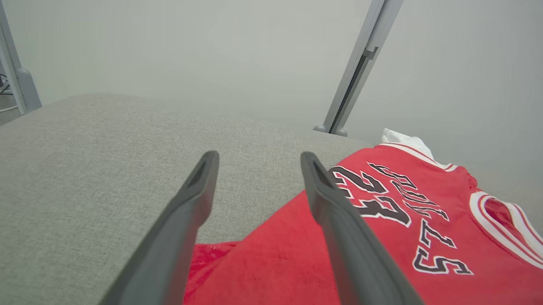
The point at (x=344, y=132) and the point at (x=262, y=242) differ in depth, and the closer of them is the point at (x=262, y=242).
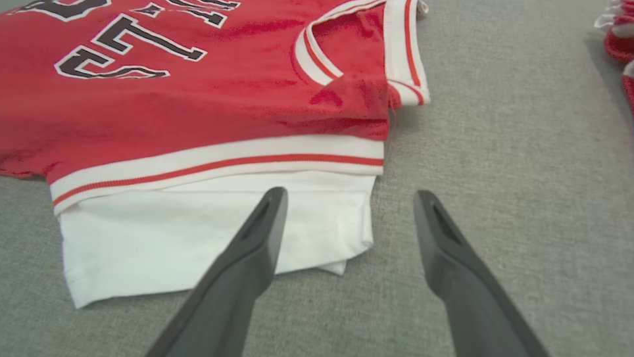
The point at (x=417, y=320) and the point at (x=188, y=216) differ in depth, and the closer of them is the point at (x=417, y=320).
